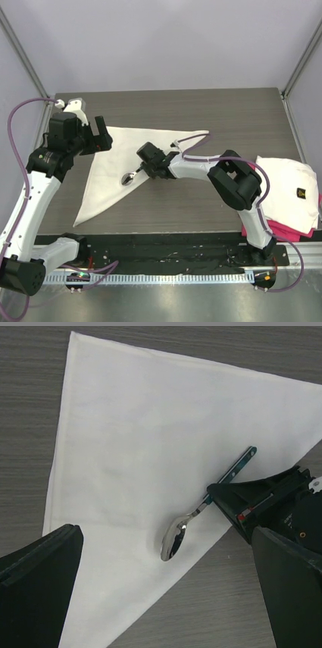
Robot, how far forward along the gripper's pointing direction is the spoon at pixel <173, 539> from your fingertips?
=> 123 millimetres
